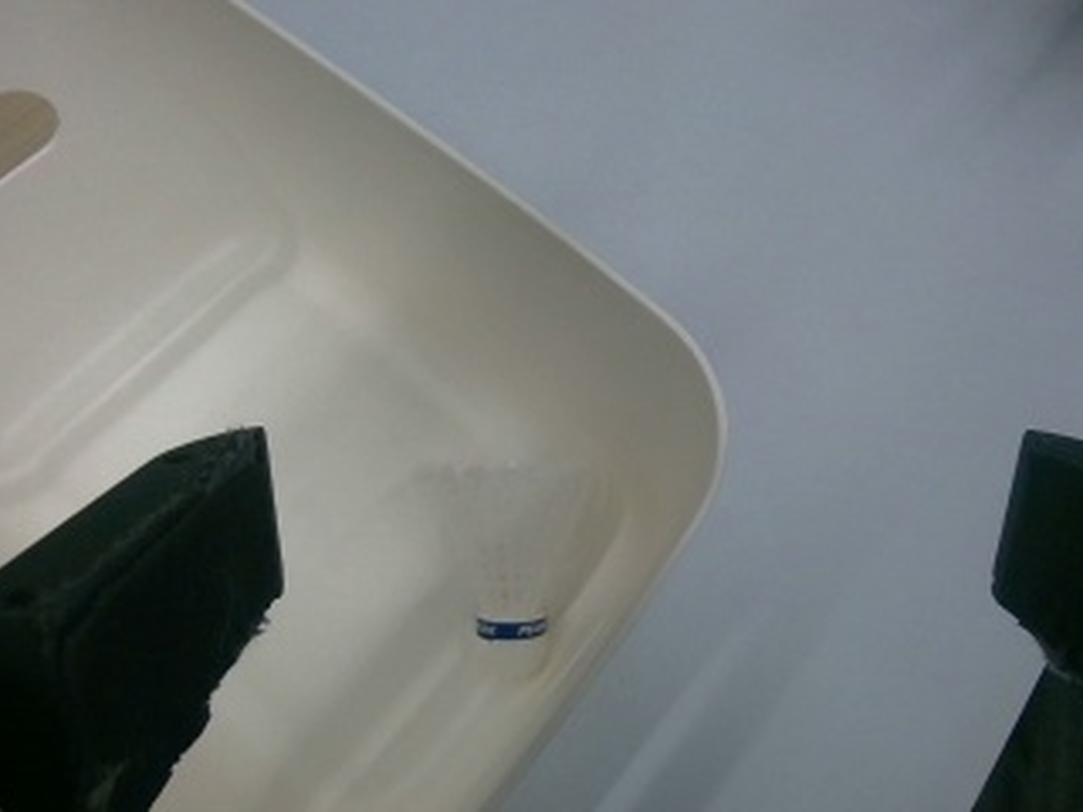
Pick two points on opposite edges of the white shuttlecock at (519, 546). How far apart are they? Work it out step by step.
Physical span: about 8.2 cm
Edges: (519, 465), (519, 674)
Apparent span = 674 - 465 = 209 px
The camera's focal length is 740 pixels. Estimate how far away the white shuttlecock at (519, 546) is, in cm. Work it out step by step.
Distance = focal length * physical span / apparent span = 740 * 8.2 / 209 = 29.0 cm
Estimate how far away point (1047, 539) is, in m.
0.08
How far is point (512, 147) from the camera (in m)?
0.37
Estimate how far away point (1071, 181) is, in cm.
36.5
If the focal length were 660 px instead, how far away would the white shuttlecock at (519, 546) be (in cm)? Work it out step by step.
Distance = focal length * physical span / apparent span = 660 * 8.2 / 209 = 25.9 cm
